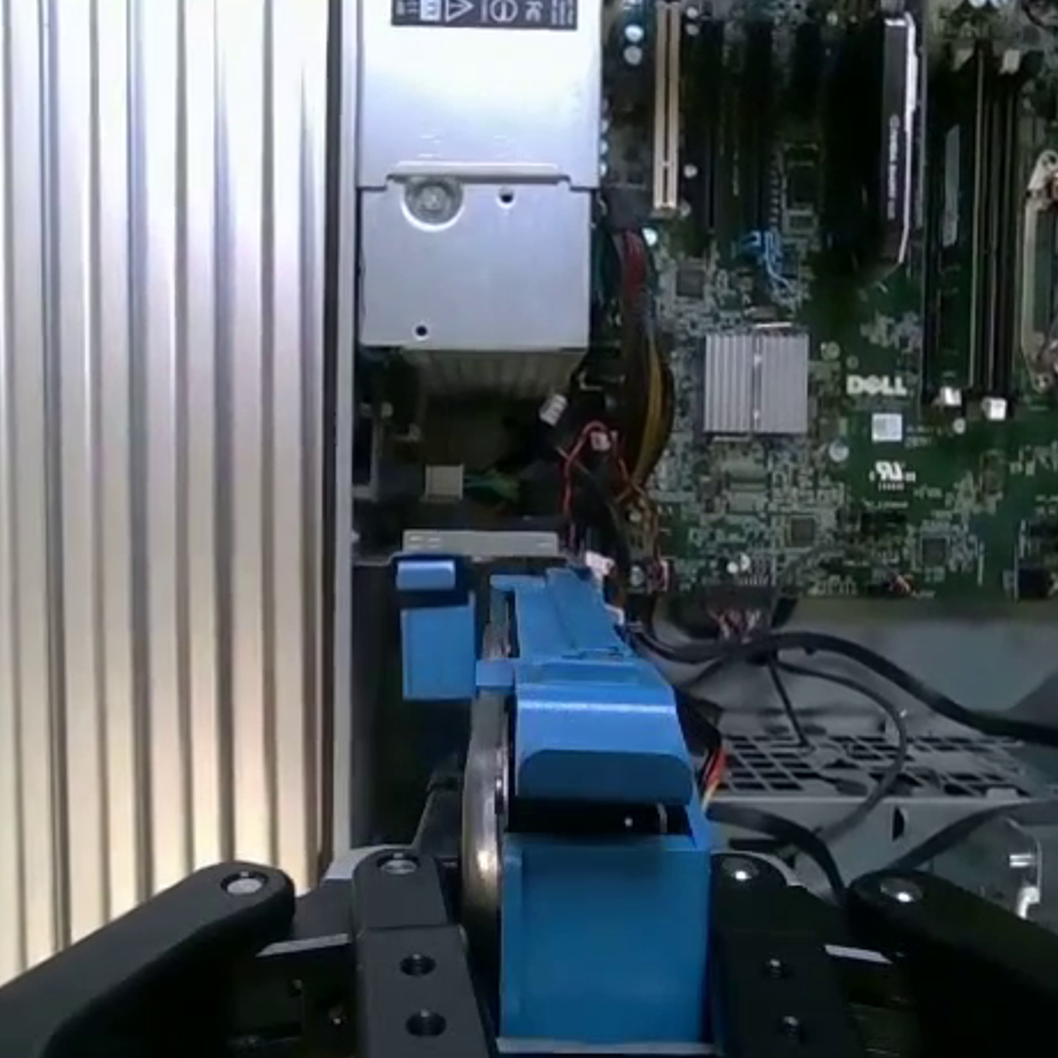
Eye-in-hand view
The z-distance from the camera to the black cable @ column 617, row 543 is 13.6 in.
